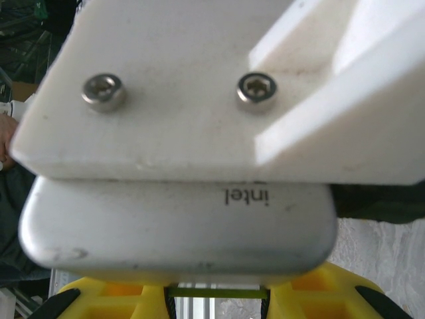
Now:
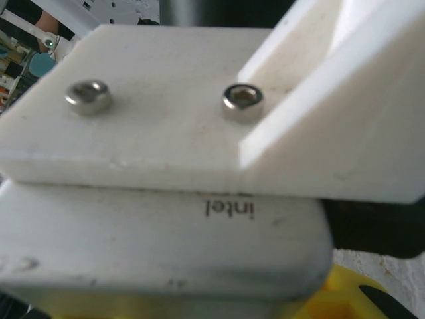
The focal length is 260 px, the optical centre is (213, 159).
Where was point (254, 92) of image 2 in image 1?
moved
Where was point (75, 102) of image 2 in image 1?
moved
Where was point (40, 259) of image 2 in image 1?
moved
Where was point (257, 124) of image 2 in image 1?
moved
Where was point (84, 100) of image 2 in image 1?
moved
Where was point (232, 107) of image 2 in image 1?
moved
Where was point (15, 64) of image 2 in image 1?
out of view
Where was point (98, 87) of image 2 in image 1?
moved
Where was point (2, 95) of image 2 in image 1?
out of view
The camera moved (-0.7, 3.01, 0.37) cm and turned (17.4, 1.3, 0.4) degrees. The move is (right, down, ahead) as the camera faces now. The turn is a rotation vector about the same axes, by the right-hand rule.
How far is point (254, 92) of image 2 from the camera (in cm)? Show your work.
Same point in image 1: it moved, so can't triangulate
Estimated depth ~ 3.2 cm
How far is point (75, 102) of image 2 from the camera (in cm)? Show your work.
Same point in image 1: it moved, so can't triangulate
Estimated depth ~ 3.2 cm
